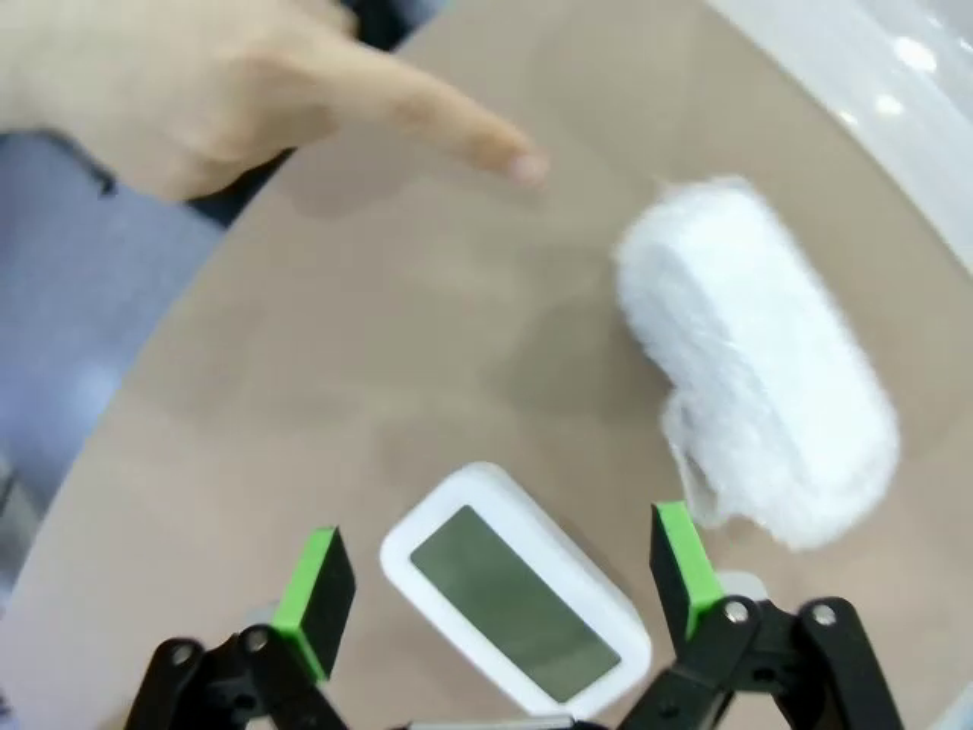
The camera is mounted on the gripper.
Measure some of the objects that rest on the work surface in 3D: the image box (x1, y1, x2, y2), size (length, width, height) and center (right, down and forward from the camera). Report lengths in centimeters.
- white gauze roll: [617, 178, 900, 549], [15.5, 8.7, 8.4], [11.7, 0.1, 23.2] cm

